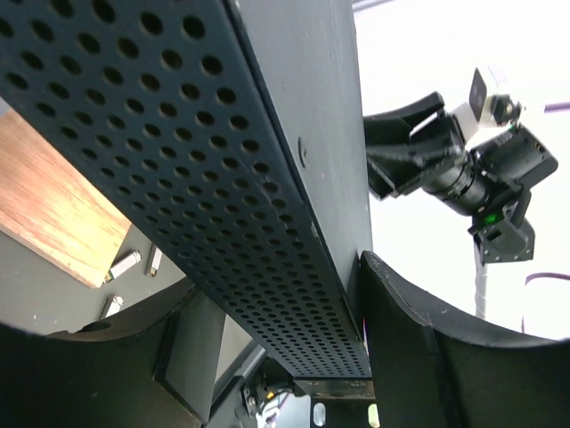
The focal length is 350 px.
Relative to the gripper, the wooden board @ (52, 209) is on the left.
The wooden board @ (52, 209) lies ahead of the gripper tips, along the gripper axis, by 137 mm.
